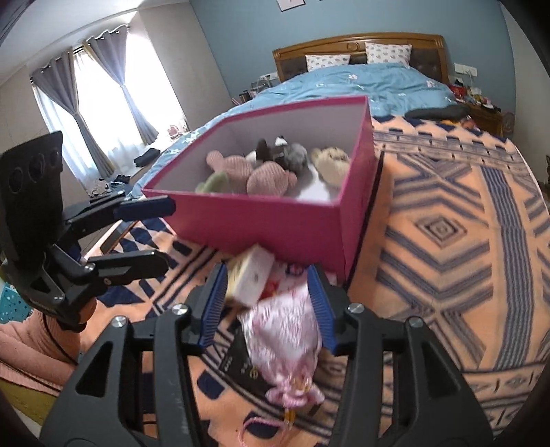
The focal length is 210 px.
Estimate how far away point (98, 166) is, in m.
1.74
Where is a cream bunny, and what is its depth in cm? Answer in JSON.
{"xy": [332, 160], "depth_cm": 26.4}
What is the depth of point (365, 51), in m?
1.30
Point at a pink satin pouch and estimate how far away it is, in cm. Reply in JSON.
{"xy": [287, 340], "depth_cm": 12.3}
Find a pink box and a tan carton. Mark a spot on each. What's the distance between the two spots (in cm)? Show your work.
Pink box: pixel (275, 220), depth: about 16.6 cm
Tan carton: pixel (249, 277), depth: about 17.3 cm
Difference across the image: about 5.3 cm
Depth difference = 17.3 - 16.6 = 0.7 cm
Distance = sqrt(difference across the image^2 + depth difference^2) = sqrt(5.3^2 + 0.7^2) = 5.3 cm
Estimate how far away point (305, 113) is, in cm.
32.3
